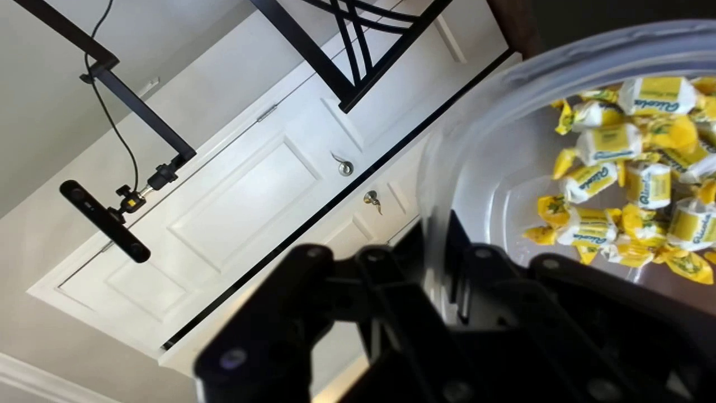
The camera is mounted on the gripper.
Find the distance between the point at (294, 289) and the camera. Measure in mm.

about 108 mm

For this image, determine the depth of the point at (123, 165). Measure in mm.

about 1384 mm

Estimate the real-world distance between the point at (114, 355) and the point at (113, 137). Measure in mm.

about 946 mm

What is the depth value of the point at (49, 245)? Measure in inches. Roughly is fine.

about 56 in

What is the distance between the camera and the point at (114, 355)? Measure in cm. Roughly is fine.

about 171 cm

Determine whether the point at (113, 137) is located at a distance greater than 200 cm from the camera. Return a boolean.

false

